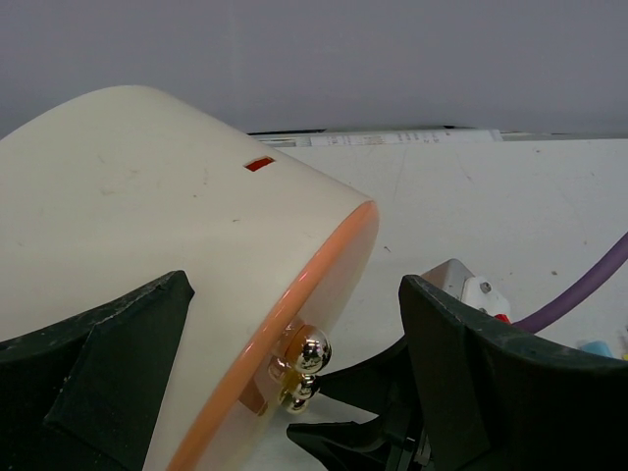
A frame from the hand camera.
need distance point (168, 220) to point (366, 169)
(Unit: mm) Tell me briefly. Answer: The vector from point (168, 220) to point (366, 169) has a length of 389 mm.
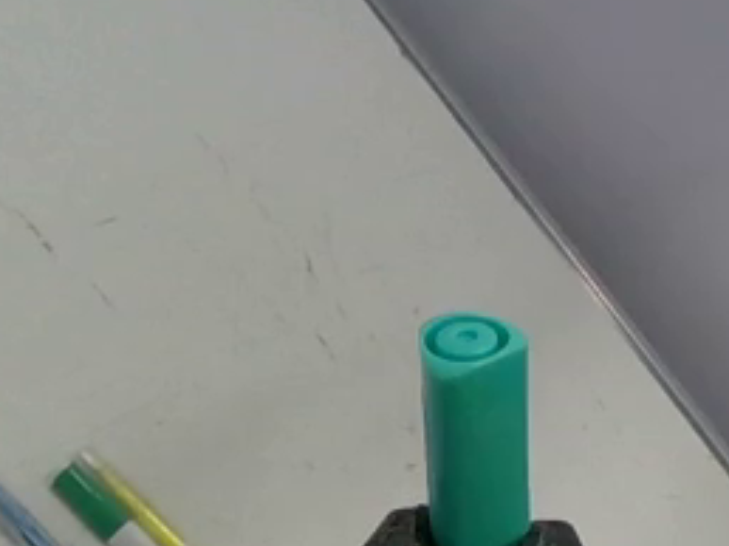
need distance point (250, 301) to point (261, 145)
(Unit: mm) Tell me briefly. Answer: The vector from point (250, 301) to point (261, 145) has a length of 96 mm.
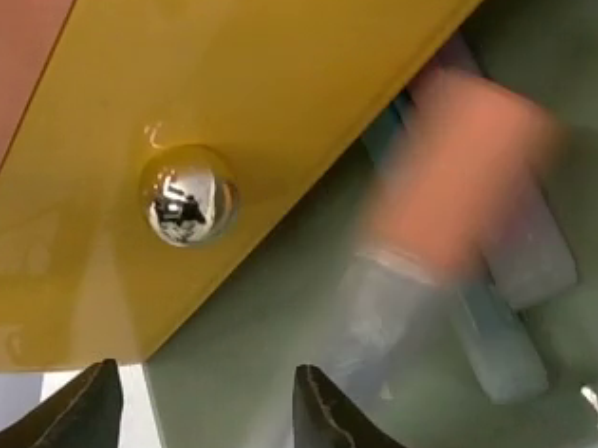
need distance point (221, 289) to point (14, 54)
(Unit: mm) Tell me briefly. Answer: The vector from point (221, 289) to point (14, 54) has a length of 164 mm.
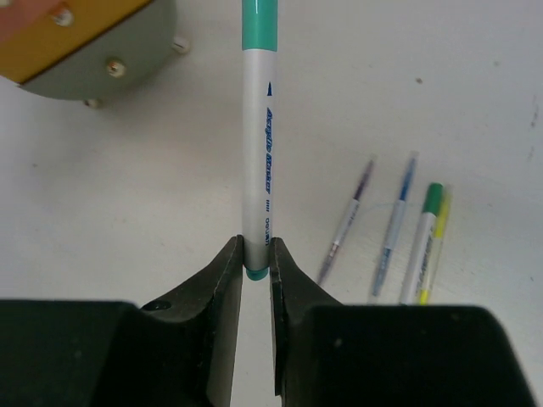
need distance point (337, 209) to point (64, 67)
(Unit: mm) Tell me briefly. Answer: The vector from point (337, 209) to point (64, 67) has a length of 357 mm.
